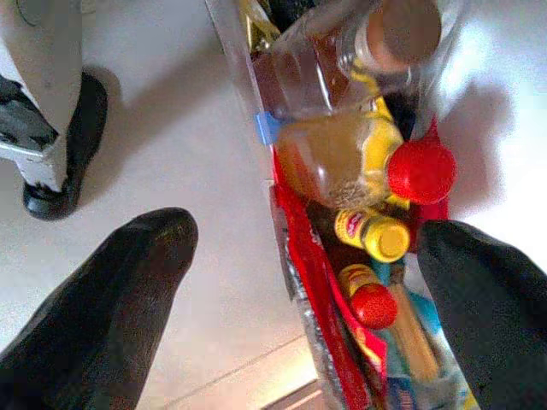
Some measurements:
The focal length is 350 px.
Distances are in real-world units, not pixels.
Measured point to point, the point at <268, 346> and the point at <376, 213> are 49.6 centimetres apart.
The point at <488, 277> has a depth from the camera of 7.0 centimetres.
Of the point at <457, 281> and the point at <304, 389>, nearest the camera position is the point at <457, 281>.
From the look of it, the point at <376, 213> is 25.7 centimetres from the camera.
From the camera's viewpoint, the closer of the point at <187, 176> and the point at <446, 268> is the point at <446, 268>.
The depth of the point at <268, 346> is 66.4 centimetres.
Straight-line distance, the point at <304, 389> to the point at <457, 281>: 74.2 centimetres.
